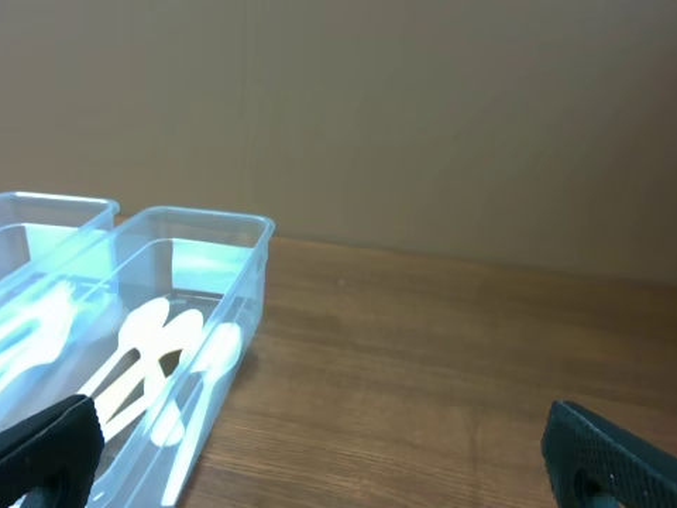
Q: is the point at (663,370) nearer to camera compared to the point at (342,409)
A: no
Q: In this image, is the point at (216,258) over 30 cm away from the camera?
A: yes
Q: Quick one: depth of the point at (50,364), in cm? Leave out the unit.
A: 36.4
